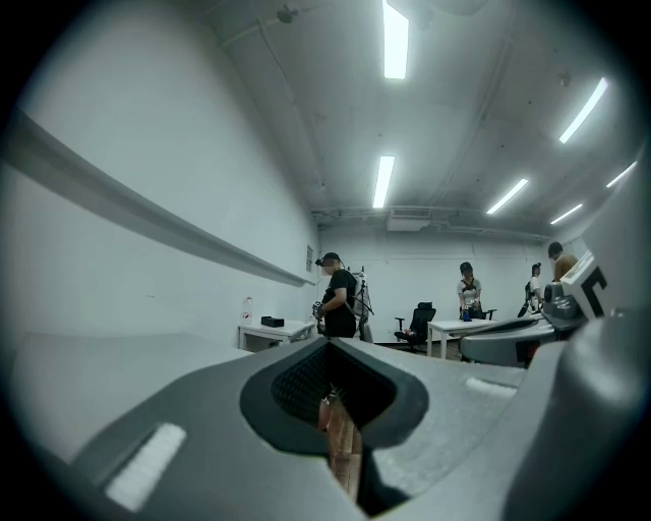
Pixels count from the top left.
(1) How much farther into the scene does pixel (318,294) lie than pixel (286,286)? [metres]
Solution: 1.44 m
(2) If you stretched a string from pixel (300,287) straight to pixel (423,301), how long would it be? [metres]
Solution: 2.87 m
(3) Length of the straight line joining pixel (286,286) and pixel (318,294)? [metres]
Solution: 1.57 m
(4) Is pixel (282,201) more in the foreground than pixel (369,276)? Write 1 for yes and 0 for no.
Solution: 1
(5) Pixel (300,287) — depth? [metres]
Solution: 2.97 m
